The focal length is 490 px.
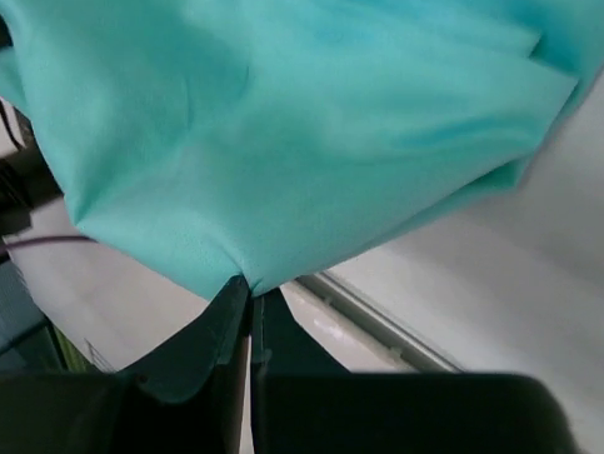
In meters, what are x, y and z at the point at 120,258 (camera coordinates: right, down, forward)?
(-0.207, 0.036, 0.547)

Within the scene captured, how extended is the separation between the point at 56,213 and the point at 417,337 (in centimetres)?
49.3

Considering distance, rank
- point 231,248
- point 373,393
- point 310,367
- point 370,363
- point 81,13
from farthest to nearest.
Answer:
point 370,363 > point 81,13 > point 231,248 > point 310,367 > point 373,393

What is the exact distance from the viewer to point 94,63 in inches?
8.46

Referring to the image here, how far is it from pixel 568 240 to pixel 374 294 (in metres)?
0.123

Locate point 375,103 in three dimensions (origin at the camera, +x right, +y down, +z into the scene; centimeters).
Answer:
(3.1, -5.2, 21.0)

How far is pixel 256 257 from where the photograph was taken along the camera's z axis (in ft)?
0.482

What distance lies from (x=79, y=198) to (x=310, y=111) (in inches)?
4.14

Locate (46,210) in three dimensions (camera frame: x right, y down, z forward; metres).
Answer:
(-0.337, -0.022, 0.626)

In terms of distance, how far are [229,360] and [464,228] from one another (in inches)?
7.29

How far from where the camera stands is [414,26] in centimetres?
20.6

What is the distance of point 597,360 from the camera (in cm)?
23.2

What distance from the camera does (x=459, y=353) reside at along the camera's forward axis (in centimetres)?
28.7

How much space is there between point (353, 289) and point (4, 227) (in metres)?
0.328

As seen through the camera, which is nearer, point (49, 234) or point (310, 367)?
point (310, 367)

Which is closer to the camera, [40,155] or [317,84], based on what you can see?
[317,84]

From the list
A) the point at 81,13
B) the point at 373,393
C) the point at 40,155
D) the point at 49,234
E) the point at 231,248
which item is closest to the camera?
the point at 373,393

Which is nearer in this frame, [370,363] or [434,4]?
[434,4]

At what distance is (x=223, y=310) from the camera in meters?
0.109

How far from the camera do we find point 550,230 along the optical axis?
0.216 meters

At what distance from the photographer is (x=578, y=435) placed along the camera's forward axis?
0.854ft

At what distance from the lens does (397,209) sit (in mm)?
170
